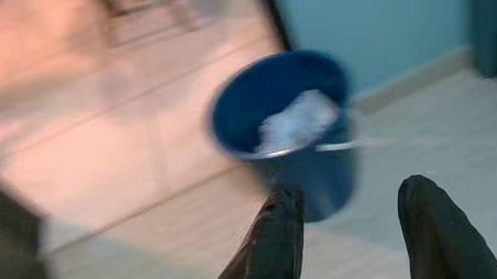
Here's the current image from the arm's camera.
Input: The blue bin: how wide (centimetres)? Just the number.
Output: 31.8
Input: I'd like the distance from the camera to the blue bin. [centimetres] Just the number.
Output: 83.7
